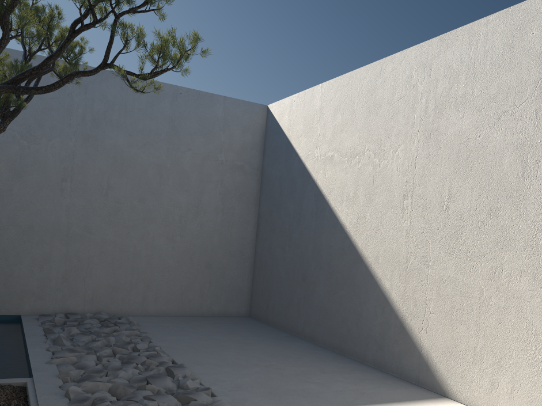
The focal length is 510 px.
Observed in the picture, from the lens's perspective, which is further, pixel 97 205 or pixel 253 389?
pixel 97 205

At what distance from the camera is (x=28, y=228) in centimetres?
535

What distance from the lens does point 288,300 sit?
5.72 metres

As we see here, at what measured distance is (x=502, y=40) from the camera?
3634mm

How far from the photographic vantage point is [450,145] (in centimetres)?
392

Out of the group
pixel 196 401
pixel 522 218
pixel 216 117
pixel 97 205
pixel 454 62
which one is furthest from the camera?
pixel 216 117

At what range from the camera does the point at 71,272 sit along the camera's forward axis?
18.2 feet

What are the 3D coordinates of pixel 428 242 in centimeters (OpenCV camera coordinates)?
(123, 31, 398)

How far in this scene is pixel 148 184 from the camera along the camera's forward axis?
19.6ft

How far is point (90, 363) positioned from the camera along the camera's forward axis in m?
3.62

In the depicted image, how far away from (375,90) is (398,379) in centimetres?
257

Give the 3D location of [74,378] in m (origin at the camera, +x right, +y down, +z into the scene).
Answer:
(-1.30, 1.16, 3.28)

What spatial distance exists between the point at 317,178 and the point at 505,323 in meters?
2.63

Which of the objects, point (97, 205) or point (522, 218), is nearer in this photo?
point (522, 218)

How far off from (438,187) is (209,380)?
2250 mm

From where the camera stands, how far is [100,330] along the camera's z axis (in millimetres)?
4781

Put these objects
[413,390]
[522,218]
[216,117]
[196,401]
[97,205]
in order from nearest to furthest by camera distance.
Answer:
[196,401]
[522,218]
[413,390]
[97,205]
[216,117]

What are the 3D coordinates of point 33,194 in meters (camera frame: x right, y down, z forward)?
(-2.52, -0.09, 5.39)

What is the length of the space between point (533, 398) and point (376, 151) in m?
2.41

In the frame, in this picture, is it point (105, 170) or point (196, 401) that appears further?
point (105, 170)

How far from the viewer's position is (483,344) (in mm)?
3427

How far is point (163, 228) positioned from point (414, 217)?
10.2 ft

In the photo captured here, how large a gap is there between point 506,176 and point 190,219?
3.77 metres
